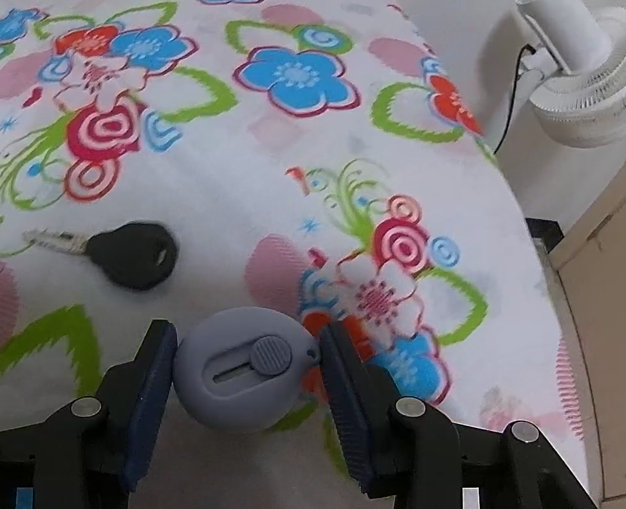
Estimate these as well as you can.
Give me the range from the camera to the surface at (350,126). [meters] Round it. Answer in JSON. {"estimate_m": 0.22}
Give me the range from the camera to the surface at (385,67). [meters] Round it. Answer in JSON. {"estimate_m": 0.27}
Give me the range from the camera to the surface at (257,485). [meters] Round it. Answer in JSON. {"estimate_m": 0.11}
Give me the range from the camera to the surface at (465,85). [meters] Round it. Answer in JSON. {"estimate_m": 0.71}
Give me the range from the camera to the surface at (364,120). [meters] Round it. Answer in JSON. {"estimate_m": 0.22}
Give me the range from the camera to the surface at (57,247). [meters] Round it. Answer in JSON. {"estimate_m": 0.14}
